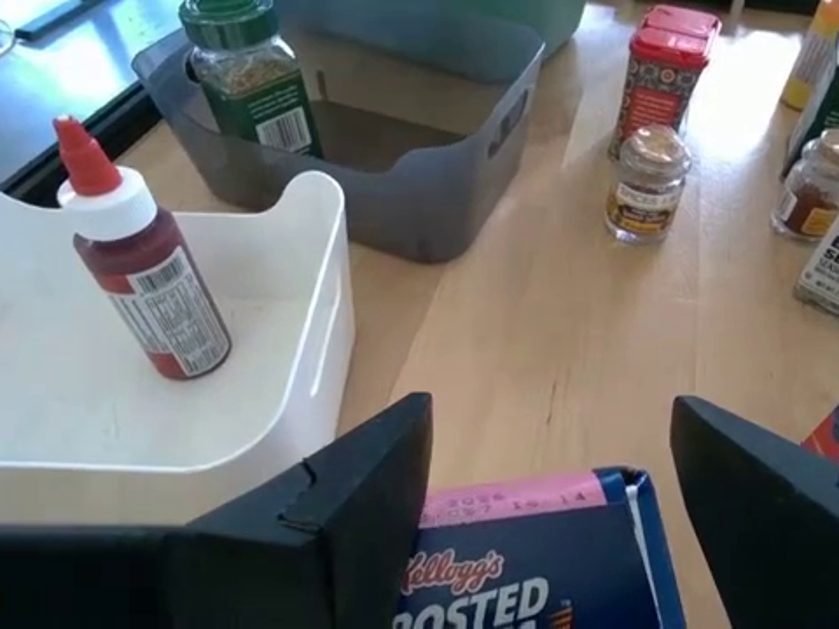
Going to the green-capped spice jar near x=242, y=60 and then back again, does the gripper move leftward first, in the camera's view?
yes

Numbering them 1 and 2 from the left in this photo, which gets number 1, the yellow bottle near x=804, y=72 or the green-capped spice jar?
the green-capped spice jar

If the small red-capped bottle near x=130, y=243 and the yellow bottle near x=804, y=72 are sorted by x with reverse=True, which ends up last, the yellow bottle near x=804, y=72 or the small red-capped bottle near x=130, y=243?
the small red-capped bottle

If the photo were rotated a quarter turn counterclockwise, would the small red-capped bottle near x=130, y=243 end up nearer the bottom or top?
bottom

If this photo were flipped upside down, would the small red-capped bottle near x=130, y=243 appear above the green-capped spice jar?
yes

